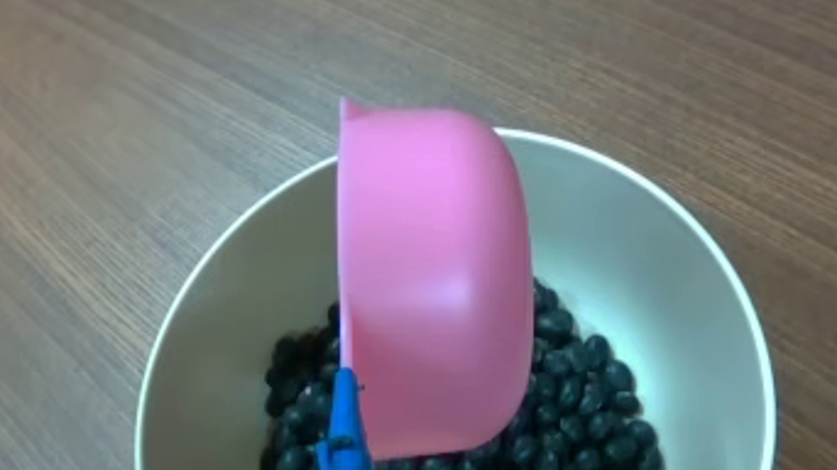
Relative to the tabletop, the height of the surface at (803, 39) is 0 inches.
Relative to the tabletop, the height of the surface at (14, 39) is 0 inches.
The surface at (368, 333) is 7 inches above the tabletop.
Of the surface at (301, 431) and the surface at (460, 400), the surface at (460, 400) is higher.
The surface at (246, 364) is 3 inches above the tabletop.
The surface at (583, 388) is 2 inches above the tabletop.
